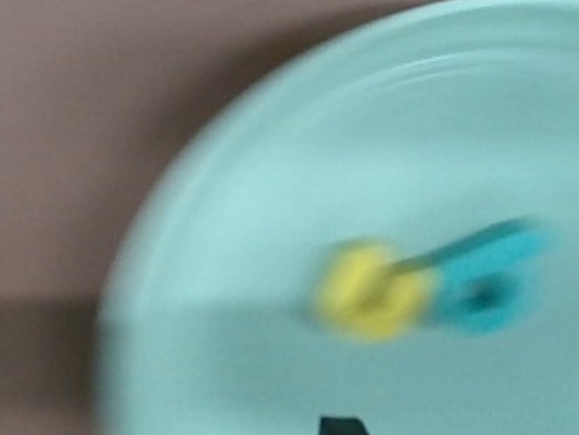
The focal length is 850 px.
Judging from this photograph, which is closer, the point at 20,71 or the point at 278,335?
the point at 20,71

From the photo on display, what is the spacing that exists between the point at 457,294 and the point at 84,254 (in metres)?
0.103

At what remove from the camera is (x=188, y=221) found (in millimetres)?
220

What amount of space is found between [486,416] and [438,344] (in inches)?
1.06

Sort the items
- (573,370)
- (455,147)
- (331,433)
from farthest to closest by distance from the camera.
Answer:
(573,370) → (455,147) → (331,433)

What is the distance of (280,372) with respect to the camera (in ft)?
0.809

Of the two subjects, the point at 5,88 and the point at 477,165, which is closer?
the point at 5,88

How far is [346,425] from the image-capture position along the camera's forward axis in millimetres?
149

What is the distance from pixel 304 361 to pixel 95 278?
6.3 centimetres

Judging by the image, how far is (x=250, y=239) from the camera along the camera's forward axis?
0.232 meters

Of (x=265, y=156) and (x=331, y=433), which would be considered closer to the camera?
(x=331, y=433)

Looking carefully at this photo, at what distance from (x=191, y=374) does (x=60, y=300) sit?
1.65 inches

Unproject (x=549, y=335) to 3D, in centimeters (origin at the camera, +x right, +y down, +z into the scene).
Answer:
(7.0, 3.2, 25.5)

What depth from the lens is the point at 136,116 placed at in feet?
0.724

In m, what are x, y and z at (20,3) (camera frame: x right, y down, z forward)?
(-0.069, -0.055, 0.206)

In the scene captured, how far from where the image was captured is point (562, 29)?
0.212m

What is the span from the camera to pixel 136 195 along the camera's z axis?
227 millimetres

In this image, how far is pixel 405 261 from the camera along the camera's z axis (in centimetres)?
24.2

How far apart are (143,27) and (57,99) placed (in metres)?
0.030

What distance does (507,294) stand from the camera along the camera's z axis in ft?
0.810

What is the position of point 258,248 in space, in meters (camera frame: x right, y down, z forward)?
(-0.009, 0.008, 0.233)

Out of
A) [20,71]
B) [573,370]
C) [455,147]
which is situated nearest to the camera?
[20,71]

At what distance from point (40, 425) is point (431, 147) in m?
0.135
